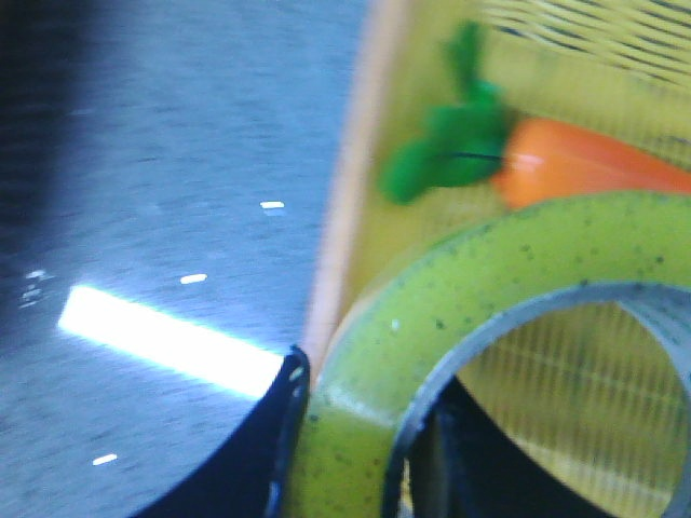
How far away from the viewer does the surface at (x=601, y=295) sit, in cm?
8.9 cm
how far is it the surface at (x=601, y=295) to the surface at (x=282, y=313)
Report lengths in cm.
18.3 cm
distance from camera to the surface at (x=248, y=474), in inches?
2.9 in
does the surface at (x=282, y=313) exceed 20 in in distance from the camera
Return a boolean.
False
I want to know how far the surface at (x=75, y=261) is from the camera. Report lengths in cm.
26.0 cm
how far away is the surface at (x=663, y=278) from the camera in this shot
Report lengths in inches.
3.4 in
